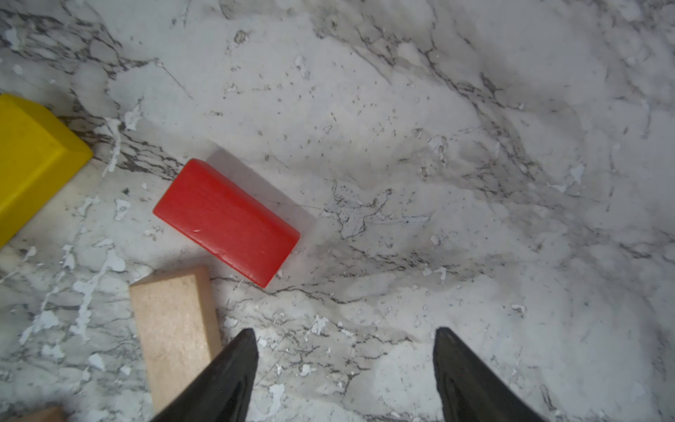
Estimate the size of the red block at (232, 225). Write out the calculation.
Actual size ≈ 5.9 cm
Opposite edges: (172, 183), (283, 261)
Size in the image = √((283 − 172)² + (261 − 183)²) = 136 px
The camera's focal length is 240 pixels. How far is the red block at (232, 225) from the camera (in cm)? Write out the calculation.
Depth = focal length × actual size / size in the image = 240 × 5.9 / 136 = 10.4 cm
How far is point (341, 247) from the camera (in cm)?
13.4
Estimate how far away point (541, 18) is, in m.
0.144
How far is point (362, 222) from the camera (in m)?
0.135
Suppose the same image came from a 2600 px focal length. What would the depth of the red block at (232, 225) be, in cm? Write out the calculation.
Depth = focal length × actual size / size in the image = 2600 × 5.9 / 136 = 112.8 cm
